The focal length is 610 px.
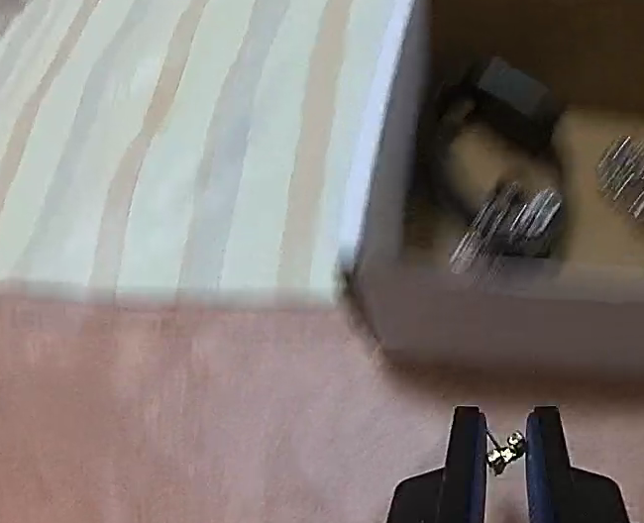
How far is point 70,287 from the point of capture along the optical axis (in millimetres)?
236

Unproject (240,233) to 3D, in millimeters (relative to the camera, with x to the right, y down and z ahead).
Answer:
(-32, -11, 233)

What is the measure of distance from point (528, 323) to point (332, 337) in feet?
0.245

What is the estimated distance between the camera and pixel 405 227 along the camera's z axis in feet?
0.715

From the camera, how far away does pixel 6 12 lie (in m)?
0.351

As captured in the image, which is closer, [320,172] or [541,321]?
[541,321]

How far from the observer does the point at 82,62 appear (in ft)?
0.994

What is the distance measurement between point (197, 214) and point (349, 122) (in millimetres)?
72

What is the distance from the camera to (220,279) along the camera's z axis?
0.738 ft

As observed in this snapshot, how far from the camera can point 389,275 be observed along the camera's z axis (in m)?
0.140

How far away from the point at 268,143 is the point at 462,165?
0.265ft

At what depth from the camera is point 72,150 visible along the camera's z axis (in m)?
0.272

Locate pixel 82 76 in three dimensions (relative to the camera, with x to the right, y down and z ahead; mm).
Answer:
(-133, -94, 297)

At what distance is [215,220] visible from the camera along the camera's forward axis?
0.780 ft

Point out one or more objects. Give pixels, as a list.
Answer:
- small earring [502,456]

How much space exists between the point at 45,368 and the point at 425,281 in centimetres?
16.3

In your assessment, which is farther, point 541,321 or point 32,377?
point 32,377
